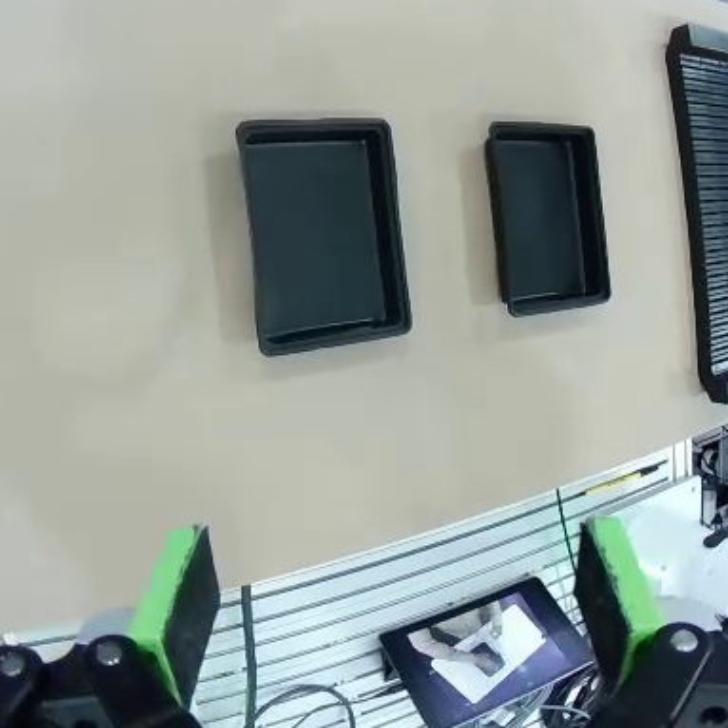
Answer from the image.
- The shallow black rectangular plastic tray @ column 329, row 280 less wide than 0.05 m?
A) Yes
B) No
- B) No
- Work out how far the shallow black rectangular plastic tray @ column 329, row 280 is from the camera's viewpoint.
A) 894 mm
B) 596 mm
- B) 596 mm
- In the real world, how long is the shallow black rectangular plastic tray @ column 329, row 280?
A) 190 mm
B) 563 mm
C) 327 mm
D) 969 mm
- A) 190 mm
